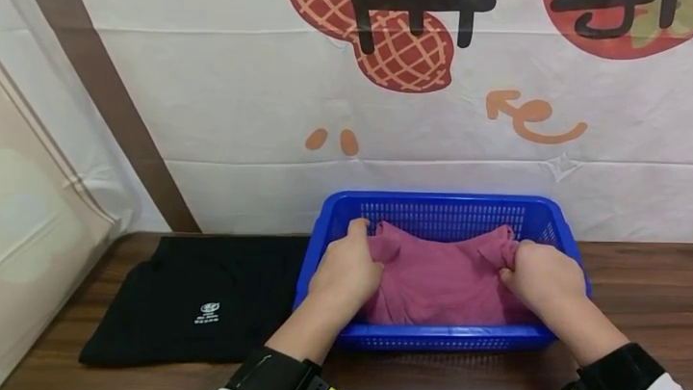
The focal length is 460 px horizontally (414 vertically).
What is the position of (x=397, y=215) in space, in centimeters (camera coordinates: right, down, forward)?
(7.7, 3.6, 70.2)

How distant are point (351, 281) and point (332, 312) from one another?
40 millimetres

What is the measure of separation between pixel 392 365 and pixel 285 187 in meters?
0.314

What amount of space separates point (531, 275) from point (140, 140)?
53.1cm

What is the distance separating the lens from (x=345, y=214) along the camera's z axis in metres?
0.686

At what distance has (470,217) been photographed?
2.311 feet

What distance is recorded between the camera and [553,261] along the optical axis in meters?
0.497

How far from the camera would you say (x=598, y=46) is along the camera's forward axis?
510mm

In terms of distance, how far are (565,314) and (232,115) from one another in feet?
1.540

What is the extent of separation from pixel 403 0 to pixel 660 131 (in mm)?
401

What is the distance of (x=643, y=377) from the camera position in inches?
14.82

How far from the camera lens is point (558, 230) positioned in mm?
612

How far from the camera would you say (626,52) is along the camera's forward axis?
1.675 feet

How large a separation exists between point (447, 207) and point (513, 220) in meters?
0.108

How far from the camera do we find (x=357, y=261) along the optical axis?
0.518 m

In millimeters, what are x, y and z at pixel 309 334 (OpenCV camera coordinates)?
(-33, 148, 458)

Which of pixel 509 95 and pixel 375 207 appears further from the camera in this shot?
pixel 375 207

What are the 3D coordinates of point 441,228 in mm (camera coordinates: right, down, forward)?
(147, 59, 712)

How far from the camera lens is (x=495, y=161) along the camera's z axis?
652 mm
